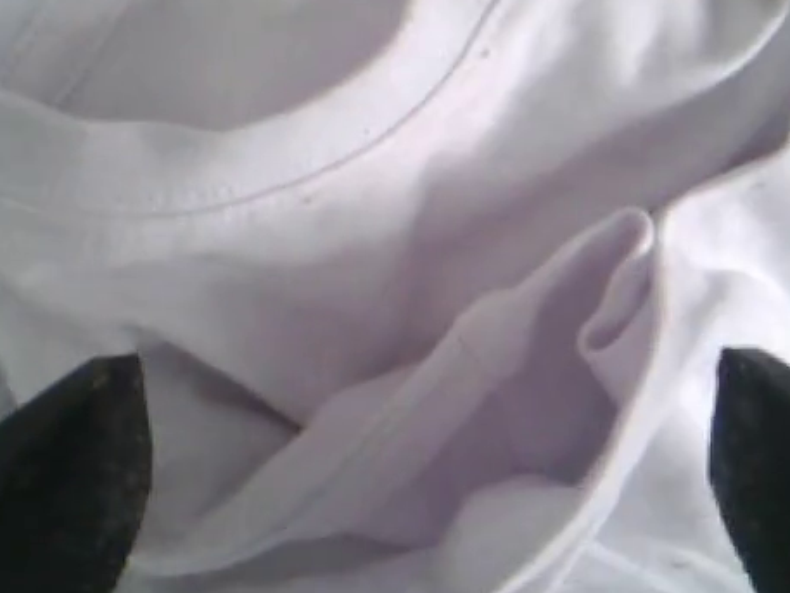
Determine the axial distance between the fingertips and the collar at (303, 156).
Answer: Still 3.0 centimetres.
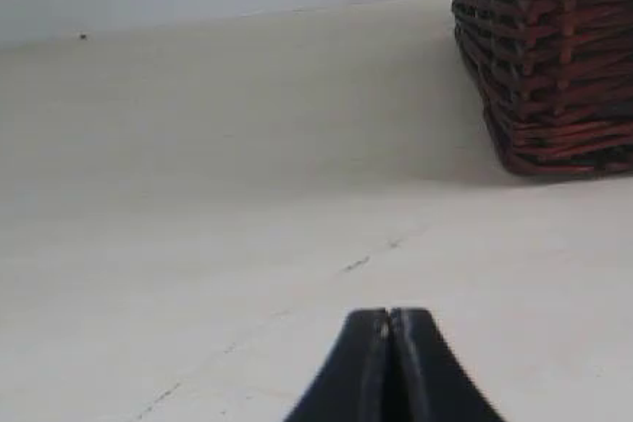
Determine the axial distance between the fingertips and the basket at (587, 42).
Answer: Still 27.7 centimetres.
